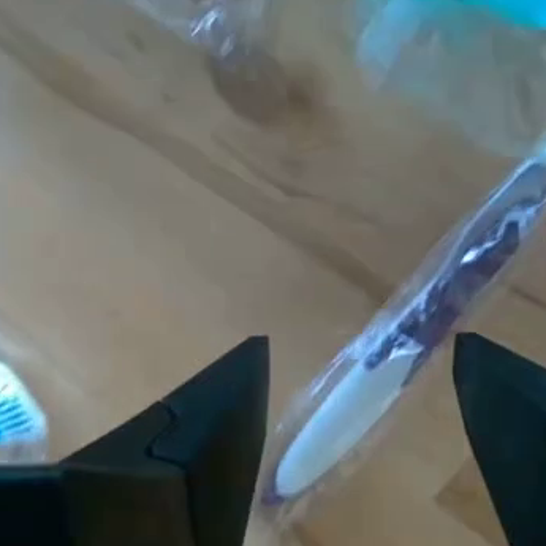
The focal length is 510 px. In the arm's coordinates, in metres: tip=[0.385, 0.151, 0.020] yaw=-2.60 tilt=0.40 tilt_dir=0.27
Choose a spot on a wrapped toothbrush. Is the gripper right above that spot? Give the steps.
Wrapped toothbrush: pixel (440, 322)
Where the gripper would land: (397, 316)
Gap right in the picture ≈ 0.010 m
Gap up in the picture ≈ 0.000 m
Picture right, in the arm's axes = (cos(yaw), sin(yaw)) = (cos(-2.60), sin(-2.60)) = (-0.857, -0.516)
Picture up, in the arm's axes = (-sin(yaw), cos(yaw)) = (0.516, -0.857)
Move = gap right × picture right + gap up × picture up = 0.010 × (-0.857, -0.516) + 0.000 × (0.516, -0.857) = (-0.009, -0.005) m
Goal = tip + move = (0.385, 0.151) + (-0.009, -0.005) = (0.376, 0.146) m
Distance to move = √((-0.009)² + (-0.005)²) = 0.010 m
Lined up (within 0.02 m)? 0.010 < 0.02, so yes
